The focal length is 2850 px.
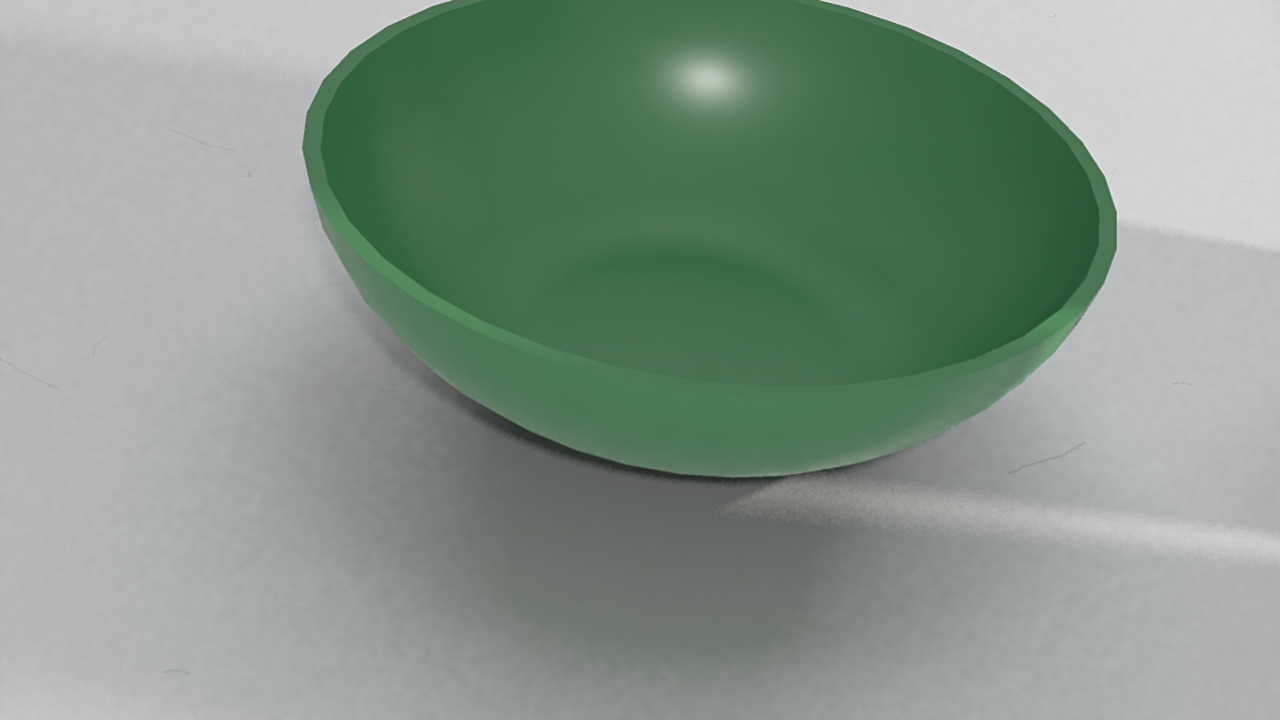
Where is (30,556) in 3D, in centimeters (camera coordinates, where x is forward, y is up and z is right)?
(43.4, -3.0, -9.3)

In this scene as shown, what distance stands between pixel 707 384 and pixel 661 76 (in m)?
0.13

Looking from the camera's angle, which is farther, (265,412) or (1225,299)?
(1225,299)

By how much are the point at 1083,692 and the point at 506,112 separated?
0.16m

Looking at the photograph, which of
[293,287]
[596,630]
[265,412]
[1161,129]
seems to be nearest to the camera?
[596,630]

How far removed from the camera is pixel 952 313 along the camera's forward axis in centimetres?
50.1

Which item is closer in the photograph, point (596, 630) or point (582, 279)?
point (596, 630)

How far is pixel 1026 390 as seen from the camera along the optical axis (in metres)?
0.50

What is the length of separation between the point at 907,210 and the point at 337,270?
0.342ft

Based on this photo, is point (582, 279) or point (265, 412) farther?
point (582, 279)

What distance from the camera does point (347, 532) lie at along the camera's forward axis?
1.467ft

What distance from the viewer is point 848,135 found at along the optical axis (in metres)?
0.53

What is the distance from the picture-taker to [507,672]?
42.4cm

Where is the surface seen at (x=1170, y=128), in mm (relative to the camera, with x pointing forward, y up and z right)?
(589, 48, 110)

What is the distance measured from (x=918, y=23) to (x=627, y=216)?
11.9cm

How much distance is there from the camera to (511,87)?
1.718 feet

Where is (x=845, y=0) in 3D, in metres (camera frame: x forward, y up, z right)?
(0.622, 0.079, 0.045)

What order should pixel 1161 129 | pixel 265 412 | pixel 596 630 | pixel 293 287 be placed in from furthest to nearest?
pixel 1161 129, pixel 293 287, pixel 265 412, pixel 596 630

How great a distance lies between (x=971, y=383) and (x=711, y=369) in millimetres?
66

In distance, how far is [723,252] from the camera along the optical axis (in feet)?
1.71

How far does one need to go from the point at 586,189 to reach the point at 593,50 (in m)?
0.03

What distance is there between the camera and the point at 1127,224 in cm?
55.4

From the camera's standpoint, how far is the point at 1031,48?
61.3 cm
